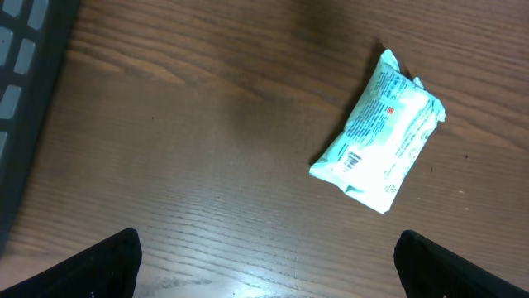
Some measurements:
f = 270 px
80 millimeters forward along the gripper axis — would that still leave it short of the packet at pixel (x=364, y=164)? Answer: yep
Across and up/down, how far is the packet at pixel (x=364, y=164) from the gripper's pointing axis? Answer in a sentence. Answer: Move 88 millimeters right and 45 millimeters down.
